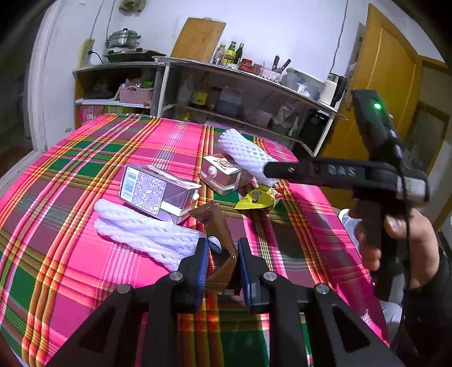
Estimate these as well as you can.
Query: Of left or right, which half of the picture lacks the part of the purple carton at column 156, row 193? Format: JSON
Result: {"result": "right"}
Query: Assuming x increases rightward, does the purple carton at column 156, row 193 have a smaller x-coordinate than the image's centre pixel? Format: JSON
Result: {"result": "yes"}
